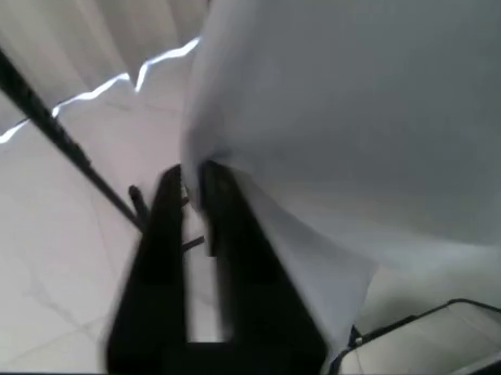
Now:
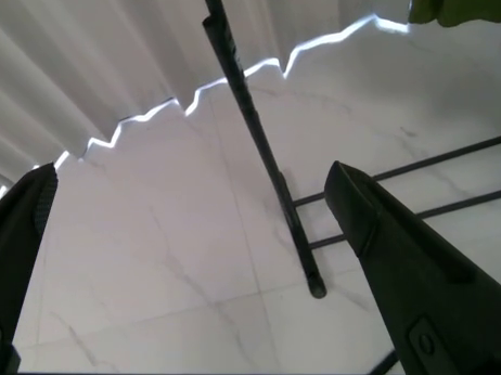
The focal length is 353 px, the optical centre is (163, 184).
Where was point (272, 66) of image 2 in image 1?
[125, 81]
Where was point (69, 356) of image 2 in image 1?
out of view
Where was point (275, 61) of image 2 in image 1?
[127, 76]
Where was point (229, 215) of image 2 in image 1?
[92, 233]
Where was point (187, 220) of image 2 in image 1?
[52, 244]
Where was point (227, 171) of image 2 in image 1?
[88, 189]
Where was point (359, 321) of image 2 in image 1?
[211, 318]
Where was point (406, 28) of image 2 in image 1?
hidden
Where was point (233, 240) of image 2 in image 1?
[98, 258]
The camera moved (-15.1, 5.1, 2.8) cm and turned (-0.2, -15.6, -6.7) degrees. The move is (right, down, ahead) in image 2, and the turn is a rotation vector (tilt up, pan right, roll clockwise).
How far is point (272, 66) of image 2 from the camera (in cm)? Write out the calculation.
Match in image 1: (125, 81)
Lens distortion: small
With the camera's turn undone = (125, 81) rotated by (0.2, 15.6, 6.7) degrees = (234, 80)
Disparity in x = 234 − 272 = -38 px
Pixels from centre = 234 − 163 = 71 px
Depth = (focal length × move right − pixels from centre × move ahead) ÷ disparity = (353 × (-15.1) − 71 × 2.8) ÷ (-38) = (-5330.3 − 198.8) ÷ (-38) = -5529.1 ÷ (-38) = 145.5 cm
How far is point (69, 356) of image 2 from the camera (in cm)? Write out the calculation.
Match in image 1: out of view, so can't triangulate
Depth by eye ≈ 119.2 cm
